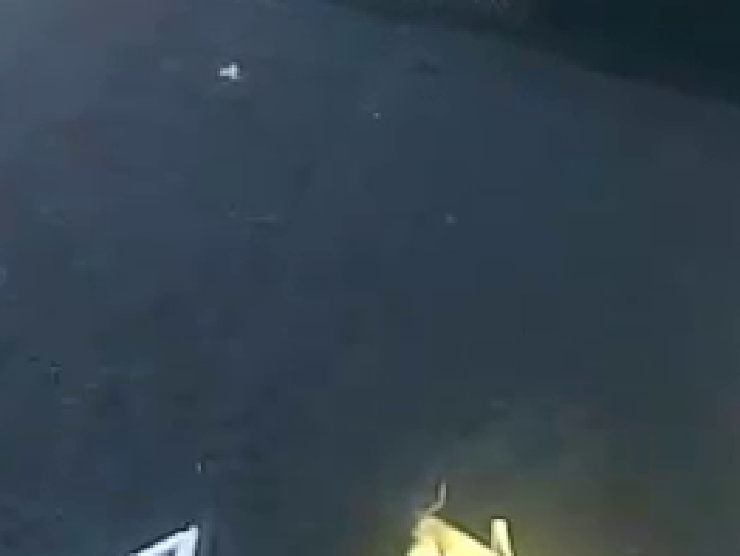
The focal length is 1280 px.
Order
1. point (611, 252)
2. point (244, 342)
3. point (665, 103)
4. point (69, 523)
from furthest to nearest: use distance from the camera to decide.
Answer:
point (665, 103) → point (611, 252) → point (244, 342) → point (69, 523)

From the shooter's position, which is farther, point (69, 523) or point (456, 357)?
point (456, 357)

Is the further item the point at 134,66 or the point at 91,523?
the point at 134,66

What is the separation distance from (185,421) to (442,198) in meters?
0.12

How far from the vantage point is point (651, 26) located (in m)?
0.61

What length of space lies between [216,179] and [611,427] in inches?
4.94

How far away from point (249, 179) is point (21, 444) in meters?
0.11

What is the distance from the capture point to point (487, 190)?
36.6cm

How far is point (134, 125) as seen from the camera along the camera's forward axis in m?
0.36

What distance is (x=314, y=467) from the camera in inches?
10.77

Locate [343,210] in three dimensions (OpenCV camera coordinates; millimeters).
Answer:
(-7, -18, 347)

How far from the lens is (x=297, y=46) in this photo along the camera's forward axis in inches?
16.11

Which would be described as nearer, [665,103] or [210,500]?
[210,500]

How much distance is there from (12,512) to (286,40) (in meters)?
0.21

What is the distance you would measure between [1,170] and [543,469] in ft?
0.52

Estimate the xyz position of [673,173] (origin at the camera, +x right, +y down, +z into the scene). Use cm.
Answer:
(9.1, -3.1, 38.8)

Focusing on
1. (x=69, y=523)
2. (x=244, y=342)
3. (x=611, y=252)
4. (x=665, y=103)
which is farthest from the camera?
(x=665, y=103)

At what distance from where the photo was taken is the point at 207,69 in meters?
0.39

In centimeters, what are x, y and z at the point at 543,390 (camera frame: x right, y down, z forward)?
(4.1, 2.7, 30.5)

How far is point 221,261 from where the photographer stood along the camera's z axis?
321 millimetres

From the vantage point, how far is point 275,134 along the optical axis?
14.56 inches

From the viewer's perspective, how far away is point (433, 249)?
1.117ft
